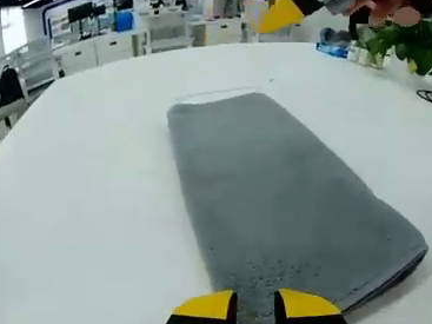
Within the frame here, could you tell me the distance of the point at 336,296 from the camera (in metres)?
0.135

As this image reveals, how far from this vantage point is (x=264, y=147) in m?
0.296

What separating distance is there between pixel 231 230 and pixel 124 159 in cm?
20.0

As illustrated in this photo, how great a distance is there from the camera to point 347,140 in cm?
33.8

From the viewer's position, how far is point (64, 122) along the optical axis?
18.44 inches

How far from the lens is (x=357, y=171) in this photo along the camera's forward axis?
10.91 inches

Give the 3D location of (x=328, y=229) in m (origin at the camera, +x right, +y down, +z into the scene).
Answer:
(0.089, 0.054, 0.182)

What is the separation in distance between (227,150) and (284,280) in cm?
17.7

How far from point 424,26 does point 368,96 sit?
36.5 cm

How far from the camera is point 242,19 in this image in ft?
8.413

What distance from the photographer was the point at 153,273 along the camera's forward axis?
0.619 feet

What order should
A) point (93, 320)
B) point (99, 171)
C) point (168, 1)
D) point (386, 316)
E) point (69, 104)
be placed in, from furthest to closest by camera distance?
point (168, 1)
point (69, 104)
point (99, 171)
point (93, 320)
point (386, 316)

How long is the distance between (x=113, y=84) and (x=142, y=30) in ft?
6.923

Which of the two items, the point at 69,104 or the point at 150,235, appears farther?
the point at 69,104

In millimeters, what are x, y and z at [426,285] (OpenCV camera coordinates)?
(177, 108, 139)

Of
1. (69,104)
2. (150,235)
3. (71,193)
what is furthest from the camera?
(69,104)

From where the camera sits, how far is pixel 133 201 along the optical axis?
0.260 meters

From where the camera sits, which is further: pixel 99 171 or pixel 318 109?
pixel 318 109

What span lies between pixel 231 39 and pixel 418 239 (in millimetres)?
2812

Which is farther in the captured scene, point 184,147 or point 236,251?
point 184,147

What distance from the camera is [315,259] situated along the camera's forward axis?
0.528ft

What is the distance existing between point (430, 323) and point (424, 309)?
0.049 ft

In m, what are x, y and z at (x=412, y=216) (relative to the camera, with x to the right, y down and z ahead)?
(0.212, 0.058, 0.206)
